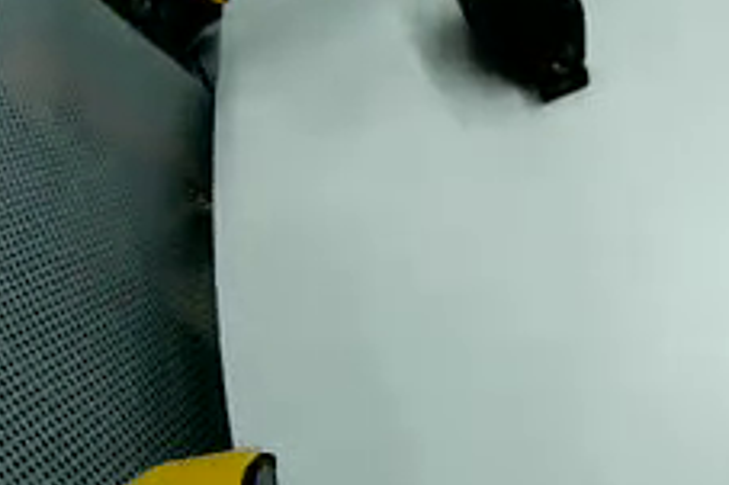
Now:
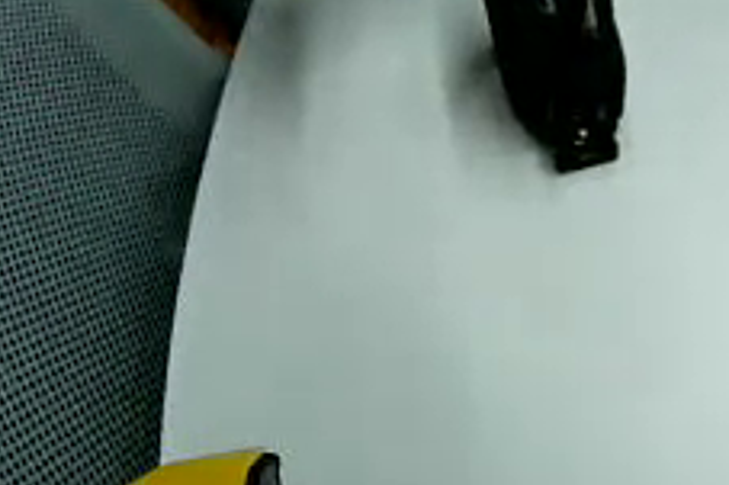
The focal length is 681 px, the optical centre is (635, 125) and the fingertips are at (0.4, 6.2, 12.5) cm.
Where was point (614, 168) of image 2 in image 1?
[587, 93]
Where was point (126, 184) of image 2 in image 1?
[141, 201]
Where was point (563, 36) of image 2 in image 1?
out of view
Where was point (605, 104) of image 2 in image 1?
[571, 42]
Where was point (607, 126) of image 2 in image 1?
[576, 58]
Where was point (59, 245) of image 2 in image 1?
[92, 257]
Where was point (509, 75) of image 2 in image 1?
[479, 36]
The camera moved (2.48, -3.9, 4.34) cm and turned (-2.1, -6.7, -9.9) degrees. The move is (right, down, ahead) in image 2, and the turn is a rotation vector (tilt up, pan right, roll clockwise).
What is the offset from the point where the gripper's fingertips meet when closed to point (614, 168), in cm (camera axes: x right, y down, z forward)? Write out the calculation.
Match in image 1: (587, 93)
Lens distortion: small
Without the rotation = (587, 93) rotated by (2.1, 6.7, 9.9) degrees = (675, 67)
Parallax in y = 67 - 168 = -101 px
Pixels from centre = 67 - 125 = -58 px
Depth = (focal length * move down - pixels from centre * move ahead) / parallax = (681 * (-3.9) - (-58) * 4.34) / (-101) = (-2655.9 - (-251.72)) / (-101) = -2404.18 / (-101) = 23.8 cm
Right of the camera = (x - centre x) * depth / focal length = (614 - 635) * 23.8 / 681 = -0.7 cm
Down from the camera = (y - centre y) * depth / focal length = (168 - 125) * 23.8 / 681 = 1.5 cm
Offset = (right, down, depth) - fingertips = (-0.7, 1.5, 23.8) - (0.4, 6.2, 12.5) = (-1.1, -4.7, 11.3) cm
Would closing now pinch that exact spot? no
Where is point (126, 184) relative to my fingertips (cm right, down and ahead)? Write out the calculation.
Match in image 1: (141, 201)
Lens distortion: too large to triangulate
Estimated depth: about 24.4 cm
Right of the camera: about -23.0 cm
Down from the camera: about 2.7 cm
Offset = (right, down, depth) - fingertips = (-23.0, 2.7, 24.4) - (0.4, 6.2, 12.5) = (-23.4, -3.5, 11.9) cm
Would closing now pinch that exact spot? no
